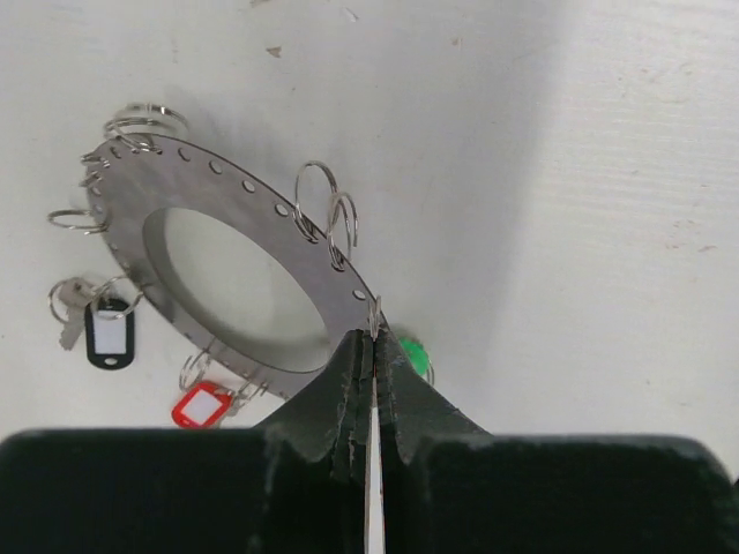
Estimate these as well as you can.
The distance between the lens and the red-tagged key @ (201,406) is 0.277 m.
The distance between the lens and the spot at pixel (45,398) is 0.304 m.
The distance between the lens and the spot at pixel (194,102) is 0.186 m.
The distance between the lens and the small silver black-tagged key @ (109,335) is 0.260 m.
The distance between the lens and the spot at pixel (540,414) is 0.242 m.
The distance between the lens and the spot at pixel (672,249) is 0.184 m.
